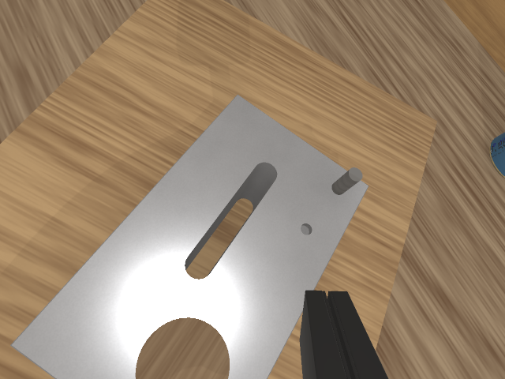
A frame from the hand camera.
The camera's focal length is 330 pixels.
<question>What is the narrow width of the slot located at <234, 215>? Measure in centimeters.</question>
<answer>About 1.3 cm.</answer>
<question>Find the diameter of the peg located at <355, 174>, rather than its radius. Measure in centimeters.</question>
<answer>About 0.8 cm.</answer>
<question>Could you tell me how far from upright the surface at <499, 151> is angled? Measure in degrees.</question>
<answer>About 0°.</answer>
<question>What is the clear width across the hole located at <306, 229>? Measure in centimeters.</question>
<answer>About 0.6 cm.</answer>
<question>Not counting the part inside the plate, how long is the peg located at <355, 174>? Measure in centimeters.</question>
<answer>About 2.0 cm.</answer>
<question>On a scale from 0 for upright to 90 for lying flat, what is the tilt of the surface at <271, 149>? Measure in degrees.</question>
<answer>About 90°.</answer>
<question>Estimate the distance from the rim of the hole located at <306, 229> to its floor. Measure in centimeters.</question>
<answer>About 0.4 cm.</answer>
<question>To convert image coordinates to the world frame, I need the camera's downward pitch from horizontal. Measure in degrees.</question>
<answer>About 65°.</answer>
